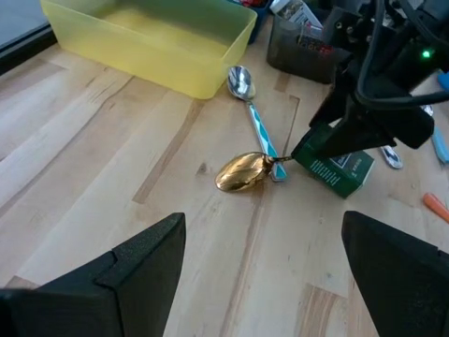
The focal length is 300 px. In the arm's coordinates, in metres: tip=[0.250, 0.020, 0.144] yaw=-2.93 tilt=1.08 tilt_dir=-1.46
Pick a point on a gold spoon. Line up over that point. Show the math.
Gold spoon: pixel (247, 168)
Spot straight below the gripper: (212, 334)
Gap right in the image ≈ 0.027 m
Gap up in the image ≈ 0.157 m
Image right, in the arm's axes = (cos(yaw), sin(yaw)) = (cos(-2.93), sin(-2.93)) = (-0.978, -0.210)
Image up, in the arm's axes = (-sin(yaw), cos(yaw)) = (0.210, -0.978)
Move = gap right × image right + gap up × image up = 0.027 × (-0.978, -0.210) + 0.157 × (0.210, -0.978) = (0.007, -0.159) m
New position = tip + move = (0.250, 0.020) + (0.007, -0.159) = (0.257, -0.139) m
Distance to move = √(0.007² + (-0.159)²) = 0.159 m
Lined up before moving (within 0.02 m)? 0.159 ≥ 0.02, so no
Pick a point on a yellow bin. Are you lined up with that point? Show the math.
Yellow bin: pixel (162, 55)
Spot straight below the gripper: (212, 334)
Gap right in the image ≈ -0.087 m
Gap up in the image ≈ 0.300 m
Image right, in the arm's axes = (cos(yaw), sin(yaw)) = (cos(-2.93), sin(-2.93)) = (-0.978, -0.210)
Image up, in the arm's axes = (-sin(yaw), cos(yaw)) = (0.210, -0.978)
Move = gap right × image right + gap up × image up = -0.087 × (-0.978, -0.210) + 0.300 × (0.210, -0.978) = (0.148, -0.275) m
New position = tip + move = (0.250, 0.020) + (0.148, -0.275) = (0.398, -0.255) m
Distance to move = √(0.148² + (-0.275)²) = 0.312 m
Lined up (within 0.02 m)? 0.312 ≥ 0.02, so no
